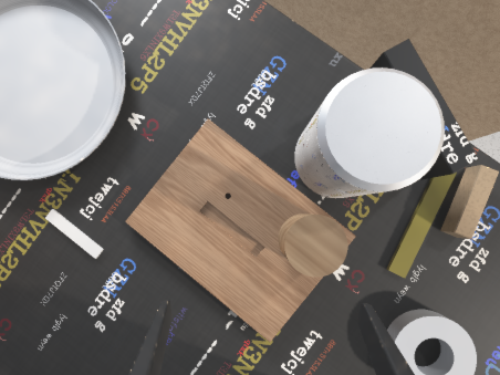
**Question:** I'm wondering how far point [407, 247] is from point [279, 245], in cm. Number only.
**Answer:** 11.4

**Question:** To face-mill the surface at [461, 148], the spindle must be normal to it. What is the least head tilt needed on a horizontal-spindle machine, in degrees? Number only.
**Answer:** 90

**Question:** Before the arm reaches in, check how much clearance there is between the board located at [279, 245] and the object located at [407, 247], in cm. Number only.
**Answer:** 4.0

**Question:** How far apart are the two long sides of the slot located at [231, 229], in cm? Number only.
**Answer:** 1.2

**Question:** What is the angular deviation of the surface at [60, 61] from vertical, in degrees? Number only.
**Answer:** 90

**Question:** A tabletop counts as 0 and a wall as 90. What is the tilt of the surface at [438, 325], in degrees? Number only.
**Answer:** 0

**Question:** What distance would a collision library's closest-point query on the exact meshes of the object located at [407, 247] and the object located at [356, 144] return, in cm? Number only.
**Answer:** 4.7

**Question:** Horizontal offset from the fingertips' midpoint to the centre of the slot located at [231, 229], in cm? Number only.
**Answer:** 2.9

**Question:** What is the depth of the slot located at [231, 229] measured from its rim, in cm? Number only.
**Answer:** 0.3

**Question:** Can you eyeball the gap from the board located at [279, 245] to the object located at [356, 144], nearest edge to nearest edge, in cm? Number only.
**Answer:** 0.8

